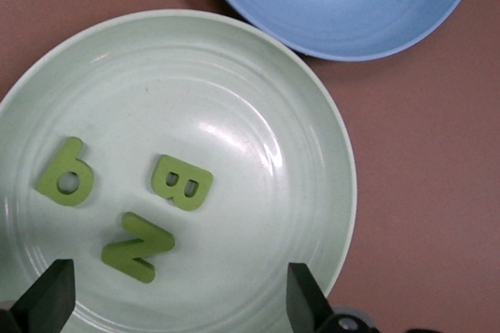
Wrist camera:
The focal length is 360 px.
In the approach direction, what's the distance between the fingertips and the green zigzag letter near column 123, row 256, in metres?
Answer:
0.026 m
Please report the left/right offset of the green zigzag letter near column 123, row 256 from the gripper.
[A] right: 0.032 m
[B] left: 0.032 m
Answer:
[B]
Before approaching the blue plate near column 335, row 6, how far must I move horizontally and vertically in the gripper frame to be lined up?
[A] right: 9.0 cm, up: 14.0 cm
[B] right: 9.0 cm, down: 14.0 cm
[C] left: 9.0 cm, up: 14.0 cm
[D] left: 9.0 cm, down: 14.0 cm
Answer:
[A]
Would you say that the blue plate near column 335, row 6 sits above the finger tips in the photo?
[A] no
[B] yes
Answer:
[B]
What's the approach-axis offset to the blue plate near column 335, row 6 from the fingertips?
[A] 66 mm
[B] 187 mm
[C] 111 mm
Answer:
[A]
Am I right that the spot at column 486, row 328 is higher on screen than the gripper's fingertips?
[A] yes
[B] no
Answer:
[B]
